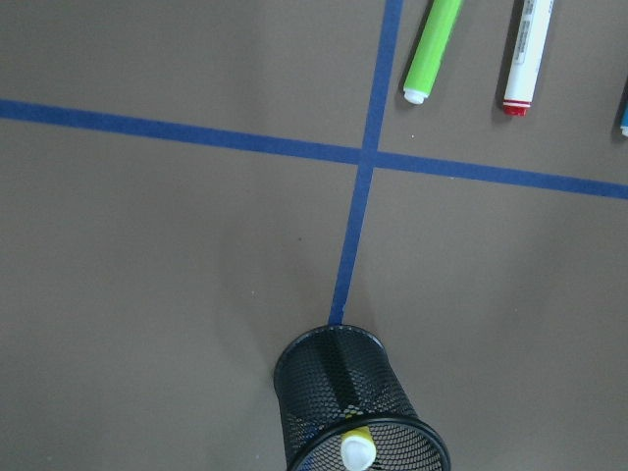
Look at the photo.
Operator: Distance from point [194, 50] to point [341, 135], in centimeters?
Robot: Roughly 9.4cm.
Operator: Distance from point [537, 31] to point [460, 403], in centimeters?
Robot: Roughly 26.5cm.
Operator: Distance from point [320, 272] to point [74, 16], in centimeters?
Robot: Roughly 19.7cm.
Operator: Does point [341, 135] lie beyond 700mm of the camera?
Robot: Nope.
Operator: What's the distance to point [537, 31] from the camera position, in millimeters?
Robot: Roughly 256mm from the viewpoint.
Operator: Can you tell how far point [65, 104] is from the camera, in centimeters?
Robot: About 24.2cm from the camera.
